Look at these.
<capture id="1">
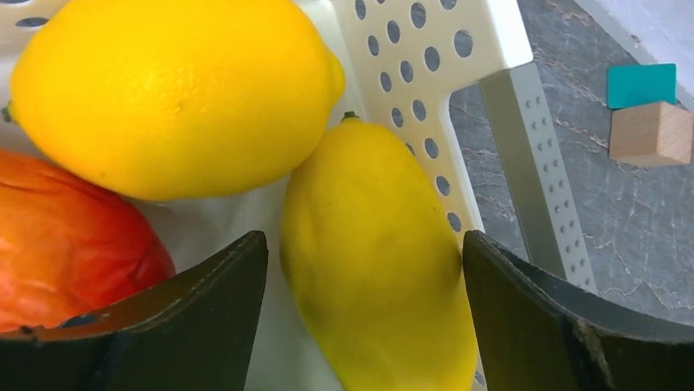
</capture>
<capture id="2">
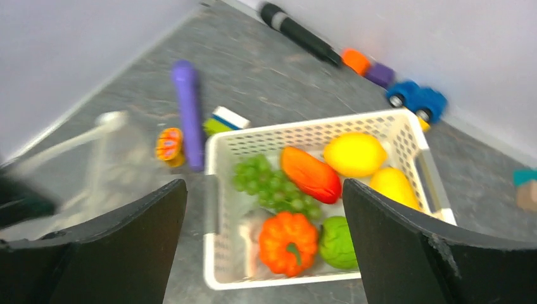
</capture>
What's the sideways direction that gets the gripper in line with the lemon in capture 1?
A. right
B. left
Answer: B
